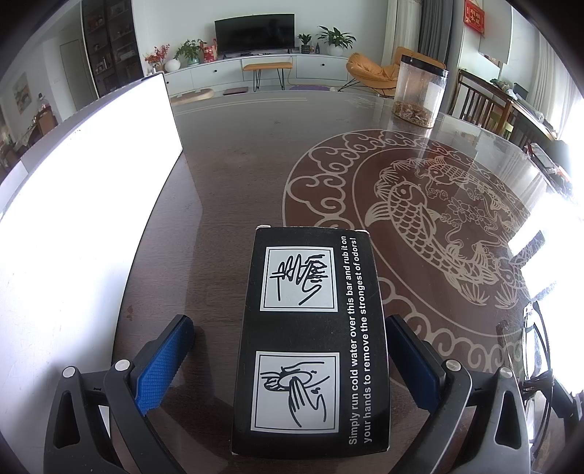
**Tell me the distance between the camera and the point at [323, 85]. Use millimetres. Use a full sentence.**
The depth of the point at [323, 85] is 2003 millimeters.

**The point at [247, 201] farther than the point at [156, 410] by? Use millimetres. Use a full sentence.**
Along the optical axis, the point at [247, 201] is offset behind the point at [156, 410] by 85 millimeters.

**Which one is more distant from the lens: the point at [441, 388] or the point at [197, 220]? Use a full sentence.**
Between the point at [197, 220] and the point at [441, 388], the one that lies farther from the camera is the point at [197, 220].

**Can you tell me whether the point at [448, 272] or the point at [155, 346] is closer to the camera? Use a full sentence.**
Of the point at [448, 272] and the point at [155, 346], the one in front from the camera's view is the point at [155, 346].

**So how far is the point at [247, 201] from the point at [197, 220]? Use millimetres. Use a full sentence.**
The distance of the point at [247, 201] from the point at [197, 220] is about 41 millimeters.

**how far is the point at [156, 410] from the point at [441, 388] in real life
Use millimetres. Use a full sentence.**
The direct distance between the point at [441, 388] and the point at [156, 410] works out to 135 millimeters.

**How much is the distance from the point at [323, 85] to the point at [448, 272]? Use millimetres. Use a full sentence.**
The point at [323, 85] and the point at [448, 272] sit about 2694 millimeters from each other.

